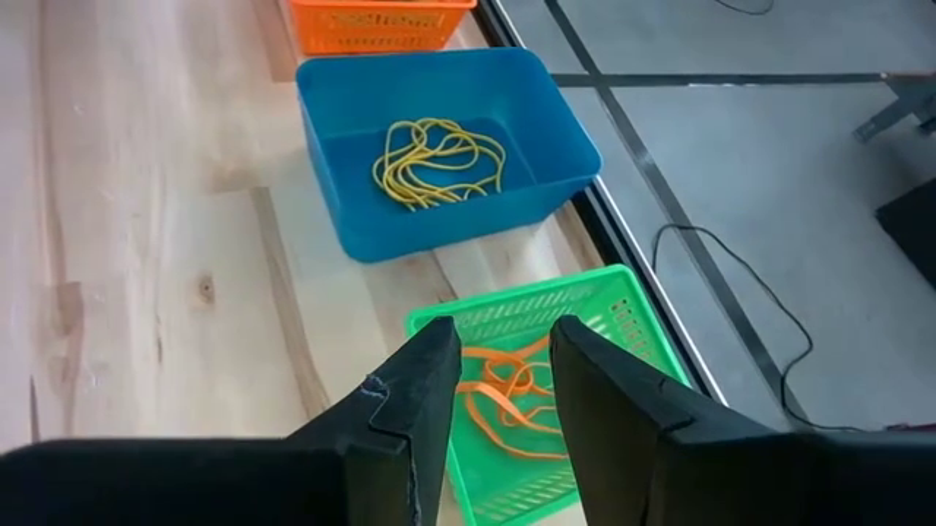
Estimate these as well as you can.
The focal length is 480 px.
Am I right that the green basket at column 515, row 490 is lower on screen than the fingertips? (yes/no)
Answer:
Yes.
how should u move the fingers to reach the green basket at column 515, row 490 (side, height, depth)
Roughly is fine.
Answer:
Right 2 cm, down 16 cm and forward 11 cm.
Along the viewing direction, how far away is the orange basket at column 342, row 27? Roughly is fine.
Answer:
Around 37 cm.
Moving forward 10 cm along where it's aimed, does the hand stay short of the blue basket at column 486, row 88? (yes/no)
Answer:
Yes.
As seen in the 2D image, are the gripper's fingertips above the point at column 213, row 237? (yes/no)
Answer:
No.
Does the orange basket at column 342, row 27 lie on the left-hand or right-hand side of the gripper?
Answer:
Left.
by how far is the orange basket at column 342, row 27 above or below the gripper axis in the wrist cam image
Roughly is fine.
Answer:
Up 9 cm.
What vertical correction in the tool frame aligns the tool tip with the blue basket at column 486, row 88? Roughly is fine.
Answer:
Up 5 cm.
